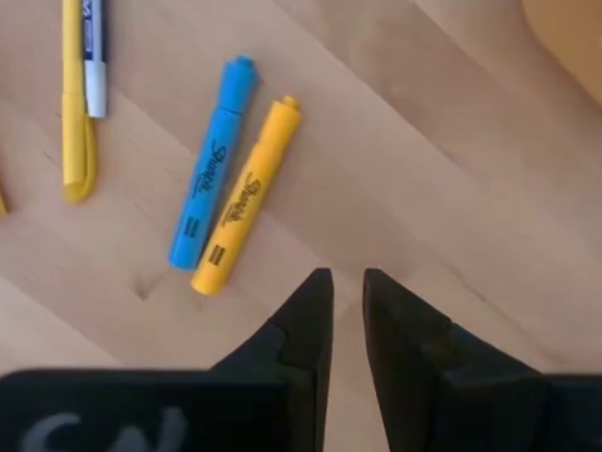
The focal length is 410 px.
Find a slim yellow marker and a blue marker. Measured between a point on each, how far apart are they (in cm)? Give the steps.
Slim yellow marker: pixel (79, 152), depth ≈ 22.8 cm
Blue marker: pixel (238, 86), depth ≈ 21.1 cm
Difference in the image plane ≈ 9.8 cm
Depth difference = 22.8 − 21.1 = 1.7 cm
Distance = √(difference in the image plane² + depth difference²) = √(9.8² + 1.7²) = 9.9 cm
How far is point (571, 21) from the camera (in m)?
0.181
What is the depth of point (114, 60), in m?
0.224
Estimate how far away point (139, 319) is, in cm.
25.6
